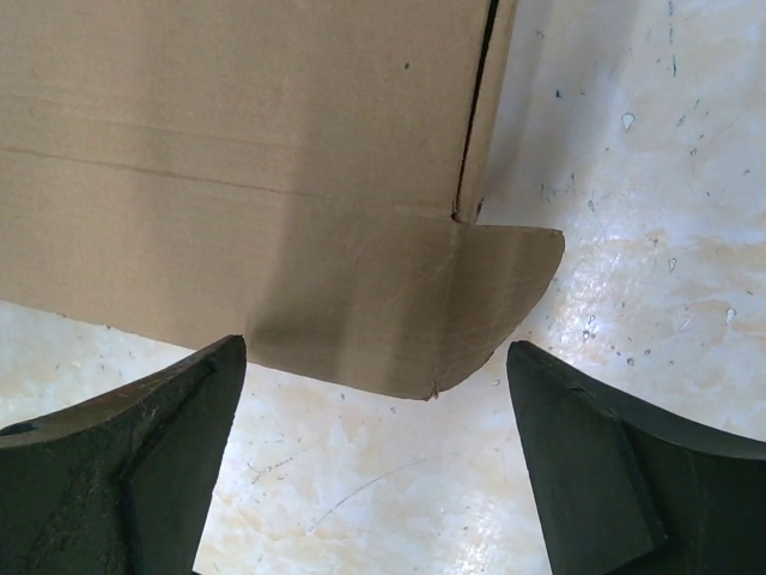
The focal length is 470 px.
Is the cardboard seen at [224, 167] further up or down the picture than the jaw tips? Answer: up
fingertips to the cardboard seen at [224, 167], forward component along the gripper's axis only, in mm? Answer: 37
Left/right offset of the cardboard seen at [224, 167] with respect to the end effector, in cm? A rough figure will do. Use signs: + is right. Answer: -4
